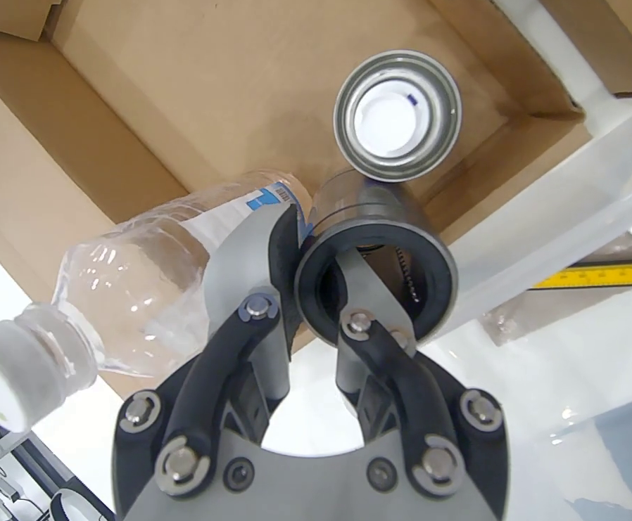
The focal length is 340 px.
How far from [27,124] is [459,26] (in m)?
0.266

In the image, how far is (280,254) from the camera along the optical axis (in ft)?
0.384

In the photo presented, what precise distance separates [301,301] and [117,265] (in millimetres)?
64

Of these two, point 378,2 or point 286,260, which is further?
point 378,2

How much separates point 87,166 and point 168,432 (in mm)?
218

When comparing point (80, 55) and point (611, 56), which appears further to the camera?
point (80, 55)

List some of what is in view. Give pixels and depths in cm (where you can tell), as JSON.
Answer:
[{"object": "metal sleeve", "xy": [374, 209], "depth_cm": 11.5}, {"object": "metal can", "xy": [395, 112], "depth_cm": 9.7}, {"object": "clear bottle", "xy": [127, 278]}]

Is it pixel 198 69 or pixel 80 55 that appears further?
pixel 80 55

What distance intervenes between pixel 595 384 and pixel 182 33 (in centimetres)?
36.5

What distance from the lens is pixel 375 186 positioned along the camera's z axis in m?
0.129

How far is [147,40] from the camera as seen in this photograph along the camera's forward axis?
0.221 m

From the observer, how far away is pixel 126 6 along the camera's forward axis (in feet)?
0.709

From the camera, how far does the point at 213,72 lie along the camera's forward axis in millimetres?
216

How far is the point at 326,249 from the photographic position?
11.5cm

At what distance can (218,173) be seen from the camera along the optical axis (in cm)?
24.6

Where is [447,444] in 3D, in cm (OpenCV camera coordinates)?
(2.5, 3.5, 6.4)

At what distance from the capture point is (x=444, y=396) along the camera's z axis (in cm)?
8.2

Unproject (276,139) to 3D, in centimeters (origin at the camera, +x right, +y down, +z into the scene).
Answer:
(-2.7, -8.1, 22.2)
